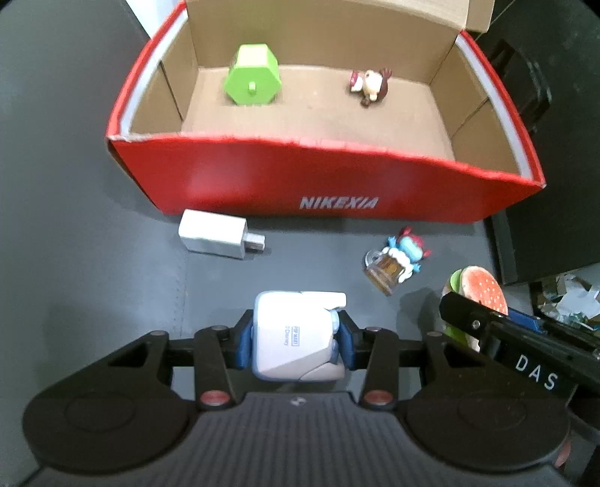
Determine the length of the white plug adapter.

About 0.064 meters

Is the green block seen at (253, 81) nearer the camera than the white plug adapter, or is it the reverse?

The white plug adapter

